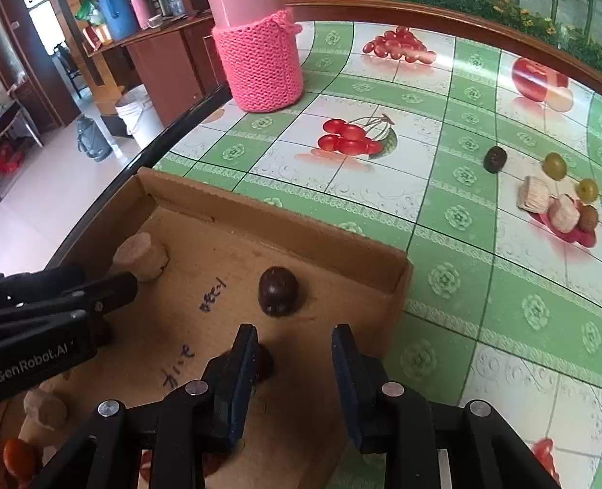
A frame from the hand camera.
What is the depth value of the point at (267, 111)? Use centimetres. 28.1
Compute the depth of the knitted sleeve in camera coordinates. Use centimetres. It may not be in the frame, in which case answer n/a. 23.0
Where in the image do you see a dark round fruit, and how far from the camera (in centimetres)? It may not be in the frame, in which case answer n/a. (278, 292), 14.5cm
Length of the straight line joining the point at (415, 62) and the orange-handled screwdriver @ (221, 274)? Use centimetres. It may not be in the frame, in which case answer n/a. n/a
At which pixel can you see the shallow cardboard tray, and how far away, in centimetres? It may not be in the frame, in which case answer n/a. (343, 243), 14.3cm
